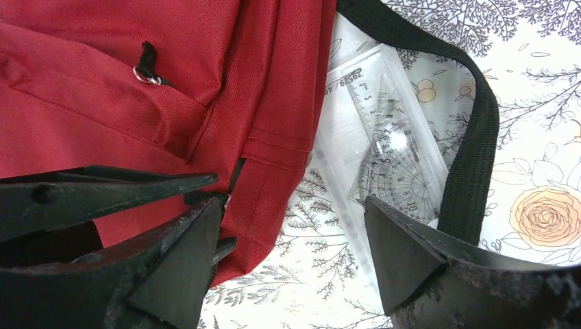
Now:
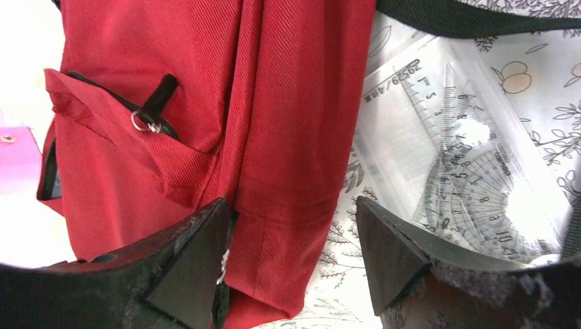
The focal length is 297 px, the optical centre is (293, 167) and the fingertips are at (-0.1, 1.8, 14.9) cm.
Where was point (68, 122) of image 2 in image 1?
[1, 85]
